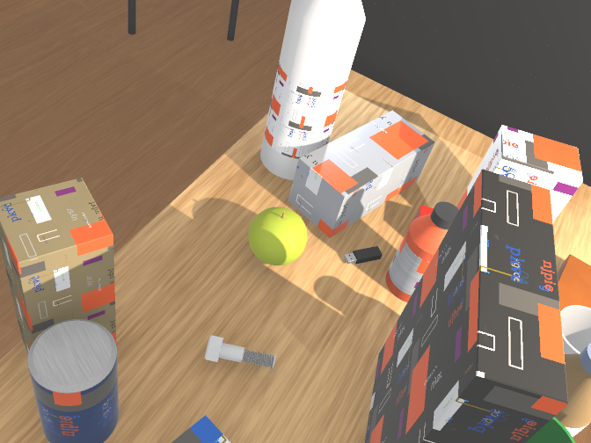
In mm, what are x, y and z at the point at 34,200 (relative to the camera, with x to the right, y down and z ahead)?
(-202, -16, 495)

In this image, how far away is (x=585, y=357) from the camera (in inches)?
20.86

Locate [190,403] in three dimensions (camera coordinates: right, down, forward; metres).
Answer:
(-0.103, 0.179, 0.619)

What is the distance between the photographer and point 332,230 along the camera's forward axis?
2.595 ft

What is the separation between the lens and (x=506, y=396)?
368 millimetres

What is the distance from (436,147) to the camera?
38.32 inches

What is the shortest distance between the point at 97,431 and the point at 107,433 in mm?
24

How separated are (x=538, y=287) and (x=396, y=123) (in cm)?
48.3

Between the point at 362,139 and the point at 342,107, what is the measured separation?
185mm

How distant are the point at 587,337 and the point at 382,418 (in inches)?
11.31

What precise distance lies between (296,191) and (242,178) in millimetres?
83

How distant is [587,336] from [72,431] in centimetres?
54.8

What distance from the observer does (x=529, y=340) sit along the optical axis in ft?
1.258

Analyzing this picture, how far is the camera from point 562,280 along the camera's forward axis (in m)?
0.795

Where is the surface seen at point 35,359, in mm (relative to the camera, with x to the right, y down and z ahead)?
(-200, 107, 491)

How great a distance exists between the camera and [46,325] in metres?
0.525

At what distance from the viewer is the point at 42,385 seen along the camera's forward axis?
1.583 feet

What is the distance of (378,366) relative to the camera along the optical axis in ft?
2.218
